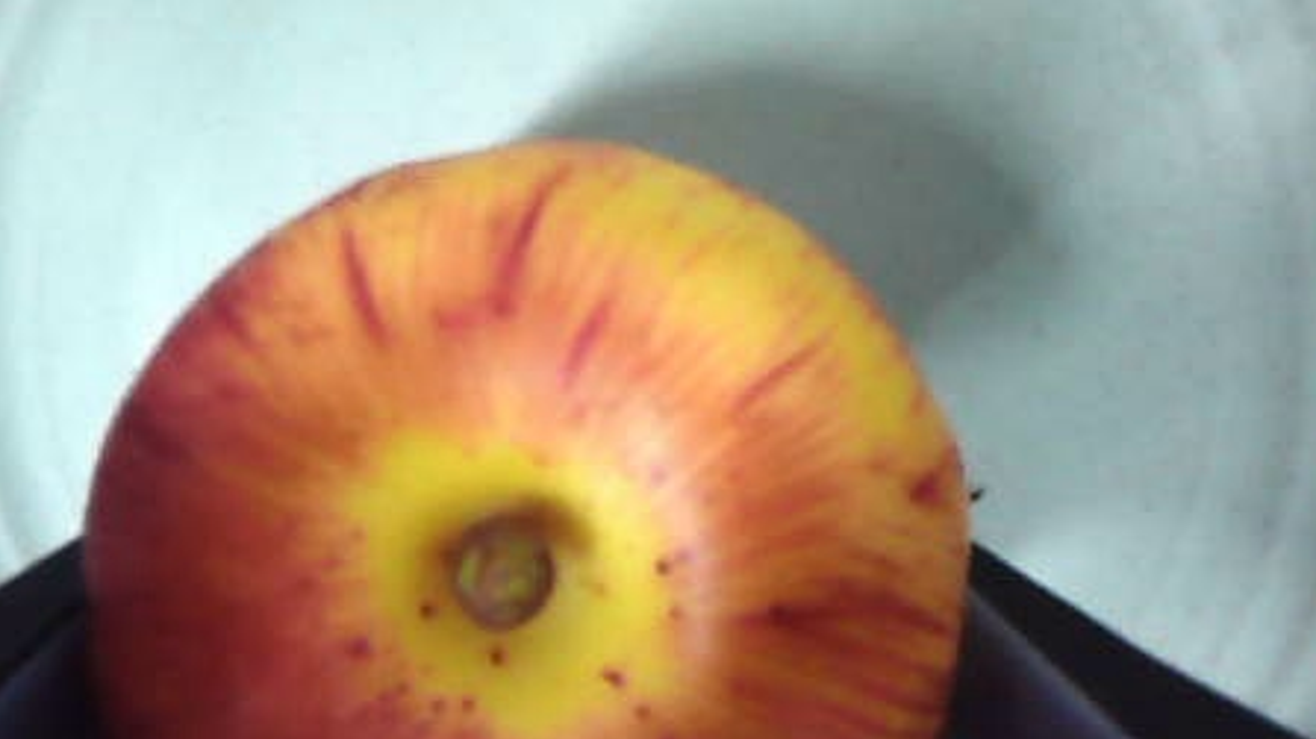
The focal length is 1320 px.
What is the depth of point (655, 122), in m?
0.15
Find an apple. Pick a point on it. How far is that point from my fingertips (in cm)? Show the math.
Where the fingertips would meet: pixel (531, 528), depth ≈ 13.4 cm
Apple: pixel (525, 534), depth ≈ 9.6 cm
Forward = object depth − fingertip depth = 9.6 − 13.4 = -3.8 cm
Right of the fingertips ≈ 0.0 cm
Down from the fingertips ≈ -0.7 cm
Distance = √(forward² + right² + down²) = √((-3.8)² + 0.0² + (-0.7)²) = 3.9 cm
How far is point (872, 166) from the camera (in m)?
0.14
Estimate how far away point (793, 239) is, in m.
0.10
